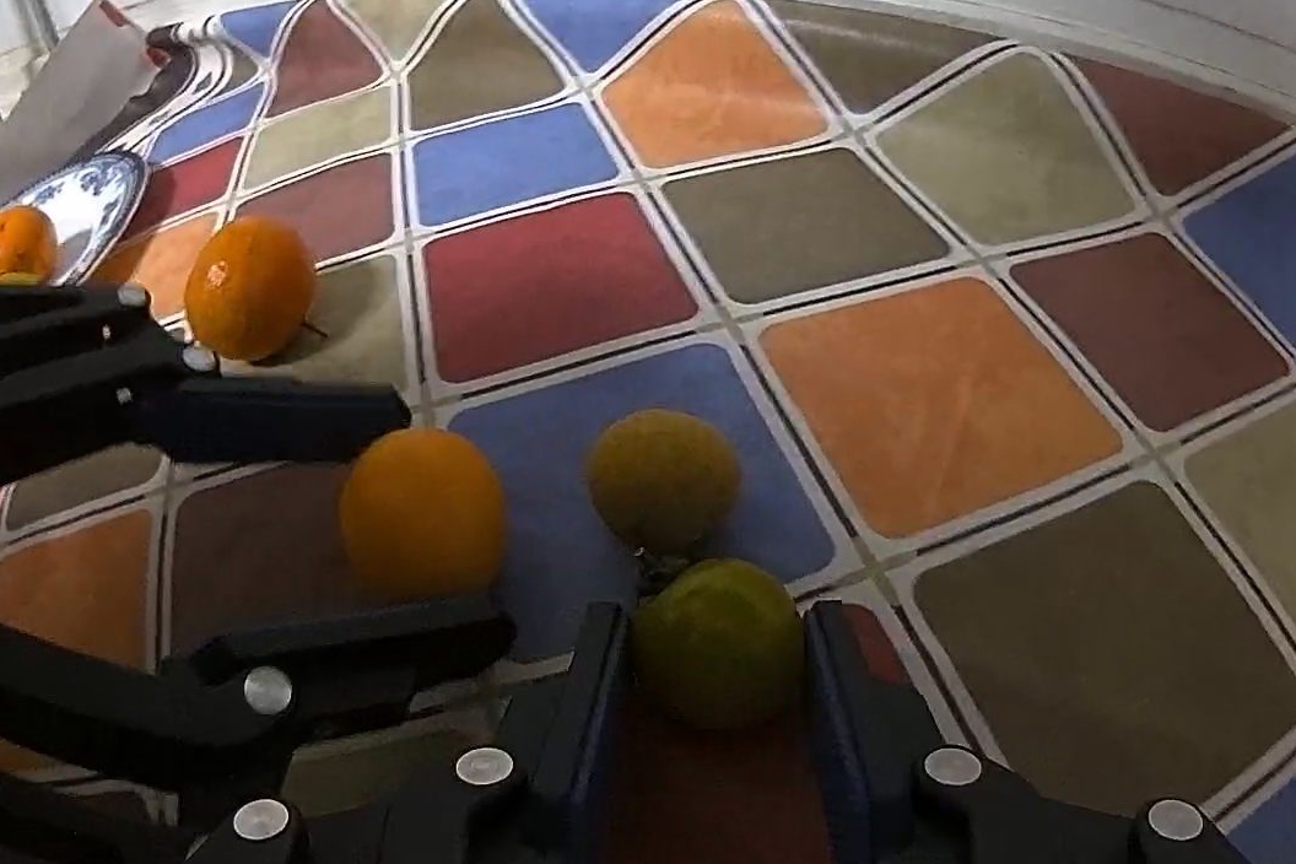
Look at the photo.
If the green fruit at x=721, y=652 stays put, which way does the orange at x=421, y=508 go to reach it, right or left? Right
In the image, should the green fruit at x=721, y=652 move up or down to reach the yellow fruit at x=659, y=475? Up
Does the yellow fruit at x=659, y=475 appear to the left or to the right of the orange at x=421, y=508 in the frame? Right
The orange at x=421, y=508 is the goal: which vertical direction on screen gets the green fruit at x=721, y=652 there? Up
Check this for me: is the yellow fruit at x=659, y=475 narrower than 0.06m? True or false? True
Is the green fruit at x=721, y=652 skinnier than 0.01m? True or false? False
